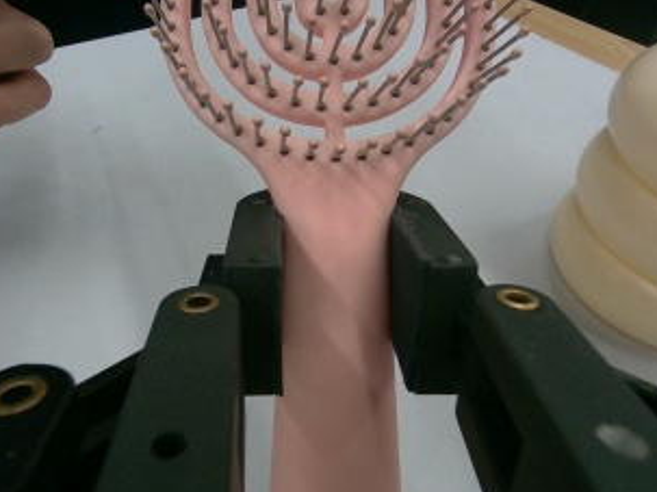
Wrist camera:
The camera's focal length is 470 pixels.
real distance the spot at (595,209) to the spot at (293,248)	0.157 m
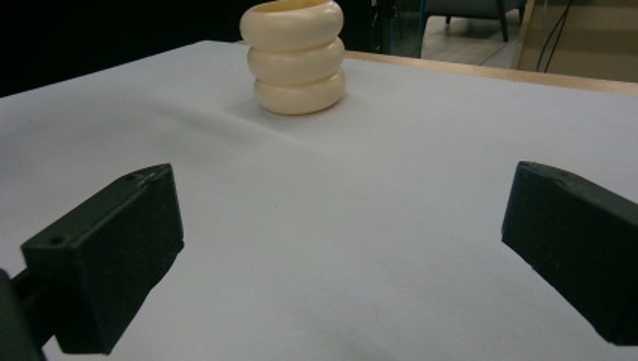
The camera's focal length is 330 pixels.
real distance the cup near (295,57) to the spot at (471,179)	0.191 m
